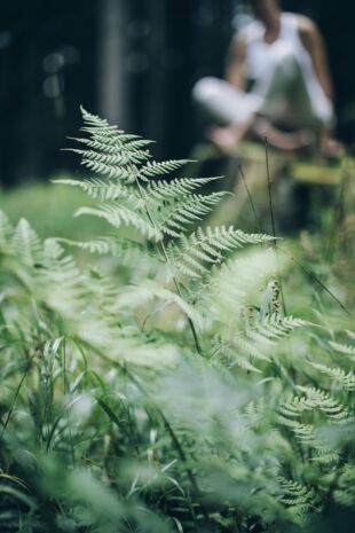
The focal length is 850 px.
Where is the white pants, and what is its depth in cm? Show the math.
Pixel: (269, 95)
Edges: (192, 95), (324, 95)
Size in pixels = 324 - 192 = 132 px
True size ≈ 56.0 cm
Distance = focal length × true size / size in pixels = 850 × 56.0 / 132 = 360.6 cm
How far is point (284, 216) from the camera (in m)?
3.468
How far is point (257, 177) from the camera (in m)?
3.551
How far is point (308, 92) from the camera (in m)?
3.575
